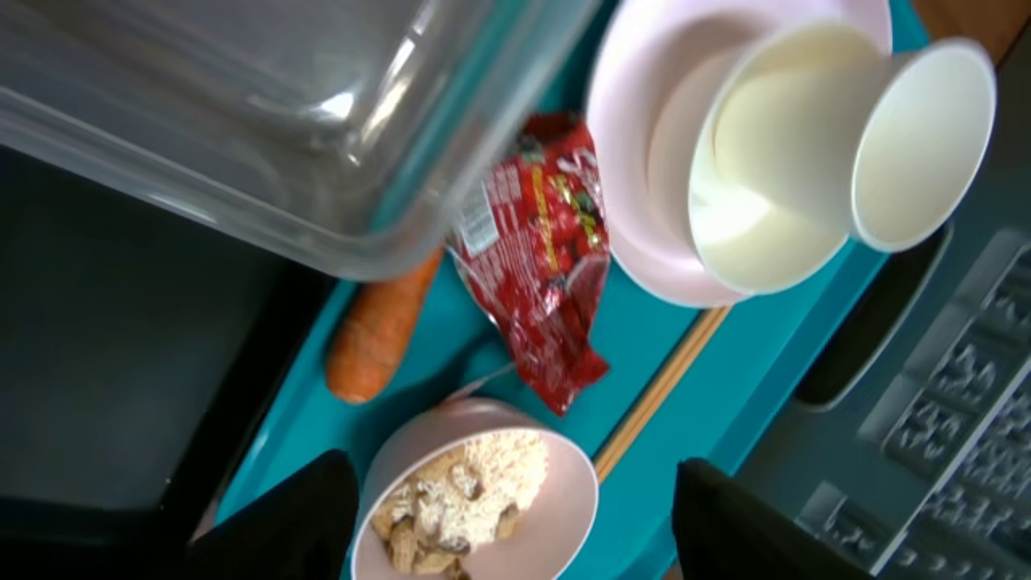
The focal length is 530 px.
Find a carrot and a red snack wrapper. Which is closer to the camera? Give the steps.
Carrot: at (374, 335), depth ≈ 20.5 cm
Red snack wrapper: at (532, 236), depth ≈ 22.6 cm
Comparison: 20.5 < 22.6
Closer to the camera: carrot
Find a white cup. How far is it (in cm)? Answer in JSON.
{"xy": [854, 134], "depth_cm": 18.0}
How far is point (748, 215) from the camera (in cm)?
28.8
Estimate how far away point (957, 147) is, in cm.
20.0
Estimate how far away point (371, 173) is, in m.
0.202
